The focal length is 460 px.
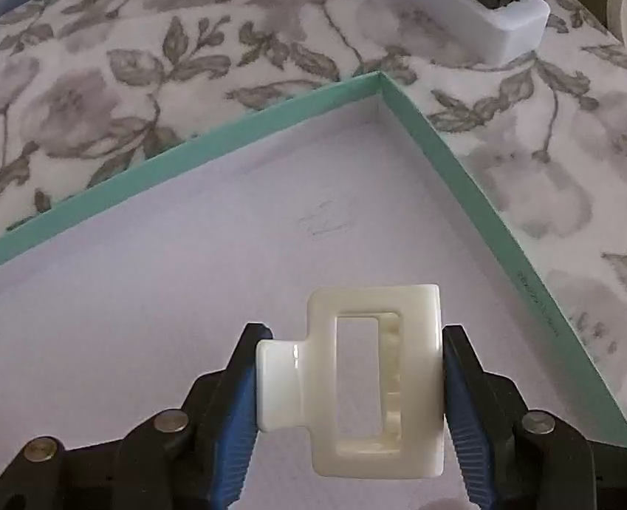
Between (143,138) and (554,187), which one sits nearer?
(554,187)

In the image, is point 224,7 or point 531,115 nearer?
point 531,115

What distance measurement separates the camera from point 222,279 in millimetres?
179

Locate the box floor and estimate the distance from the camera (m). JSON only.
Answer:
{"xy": [164, 287], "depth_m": 0.180}

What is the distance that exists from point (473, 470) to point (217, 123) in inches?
7.53

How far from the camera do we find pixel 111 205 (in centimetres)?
17.9

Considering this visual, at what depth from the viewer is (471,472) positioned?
3.16 inches

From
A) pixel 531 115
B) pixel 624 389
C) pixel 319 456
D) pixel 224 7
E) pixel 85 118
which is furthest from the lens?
pixel 224 7

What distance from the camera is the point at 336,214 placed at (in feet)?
0.610

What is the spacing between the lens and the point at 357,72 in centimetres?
22.2

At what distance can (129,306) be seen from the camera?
17.8 cm

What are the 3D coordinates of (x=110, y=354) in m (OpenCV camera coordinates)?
(-0.083, 0.042, 0.170)

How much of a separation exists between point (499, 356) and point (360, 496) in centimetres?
7.2

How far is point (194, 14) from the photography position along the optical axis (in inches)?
10.00

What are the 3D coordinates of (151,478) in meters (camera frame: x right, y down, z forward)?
(-0.028, 0.038, 0.067)

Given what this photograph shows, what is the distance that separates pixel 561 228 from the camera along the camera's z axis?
17.9 centimetres

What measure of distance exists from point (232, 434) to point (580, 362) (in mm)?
117

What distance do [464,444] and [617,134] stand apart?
199 mm
